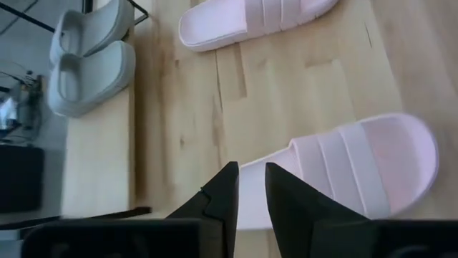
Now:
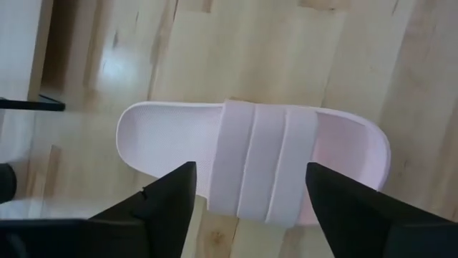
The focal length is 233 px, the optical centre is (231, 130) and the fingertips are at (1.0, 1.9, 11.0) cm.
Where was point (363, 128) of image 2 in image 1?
[397, 120]
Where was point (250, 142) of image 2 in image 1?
[325, 161]
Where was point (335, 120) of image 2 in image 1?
[374, 123]
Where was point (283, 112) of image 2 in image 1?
[338, 132]
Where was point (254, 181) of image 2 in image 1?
[341, 188]
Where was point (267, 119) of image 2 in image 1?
[329, 141]
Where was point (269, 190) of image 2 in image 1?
[356, 191]
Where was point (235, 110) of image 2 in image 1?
[304, 143]
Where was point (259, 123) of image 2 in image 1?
[325, 146]
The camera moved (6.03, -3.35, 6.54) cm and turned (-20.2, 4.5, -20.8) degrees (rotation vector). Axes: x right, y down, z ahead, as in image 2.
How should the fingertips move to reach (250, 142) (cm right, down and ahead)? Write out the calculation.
Same point in image 1: (325, 161)
Lens distortion: small
With the camera's turn undone = (325, 161) rotated by (20.2, -4.5, 20.8) degrees = (302, 107)
Shift in x = 302 - 250 = 52 px
Pixels from centre = 302 - 231 = 71 px
Depth = (focal length · move right - pixels from centre · move ahead) / shift = (233 · 6.03 - 71 · 6.54) / 52 = (1404.99 - 464.34) / 52 = 940.65 / 52 = 18.1 cm
Right of the camera = (x - centre x) · depth / focal length = (250 - 231) · 18.1 / 233 = 1.5 cm
Down from the camera = (y - centre y) · depth / focal length = (142 - 130) · 18.1 / 233 = 0.9 cm
From the fingertips = (right, down, depth) - fingertips = (1.5, 0.9, 18.1) - (1.0, 1.9, 11.0) = (0.5, -1.0, 7.1) cm
Would the fingertips close on that exact spot? no
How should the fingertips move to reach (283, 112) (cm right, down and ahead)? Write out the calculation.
Same point in image 1: (338, 132)
Lens distortion: small
With the camera's turn undone = (338, 132) rotated by (20.2, -4.5, 20.8) degrees = (327, 86)
Shift in x = 327 - 283 = 44 px
Pixels from centre = 327 - 231 = 96 px
Depth = (focal length · move right - pixels from centre · move ahead) / shift = (233 · 6.03 - 96 · 6.54) / 44 = (1404.99 - 627.84) / 44 = 777.15 / 44 = 17.7 cm
Right of the camera = (x - centre x) · depth / focal length = (283 - 231) · 17.7 / 233 = 4.0 cm
Down from the camera = (y - centre y) · depth / focal length = (112 - 130) · 17.7 / 233 = -1.4 cm
From the fingertips = (right, down, depth) - fingertips = (4.0, -1.4, 17.7) - (1.0, 1.9, 11.0) = (3.0, -3.3, 6.7) cm
Would the fingertips close on that exact spot? no
